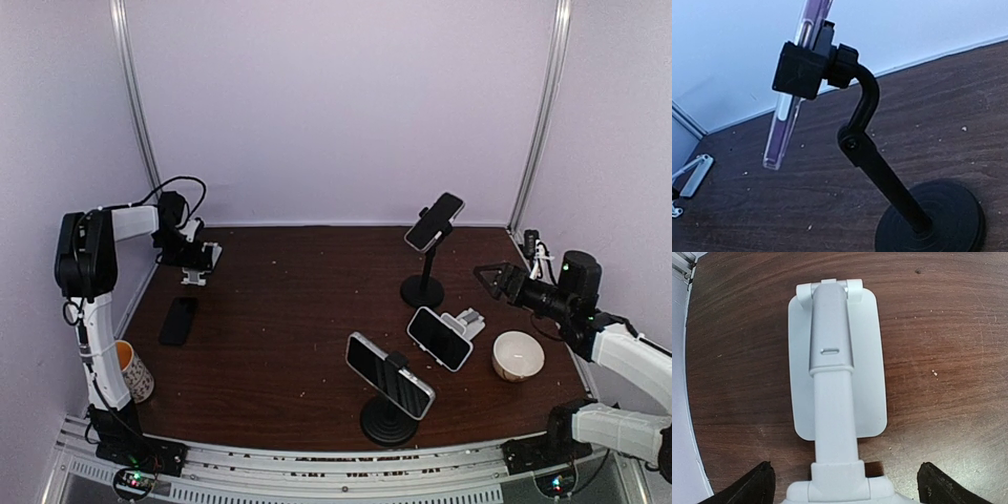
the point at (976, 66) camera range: 44.9 cm
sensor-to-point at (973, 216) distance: 28.3 cm
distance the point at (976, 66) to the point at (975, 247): 27.1 cm
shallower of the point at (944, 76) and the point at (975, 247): The point at (975, 247)
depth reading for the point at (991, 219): 28.6 cm
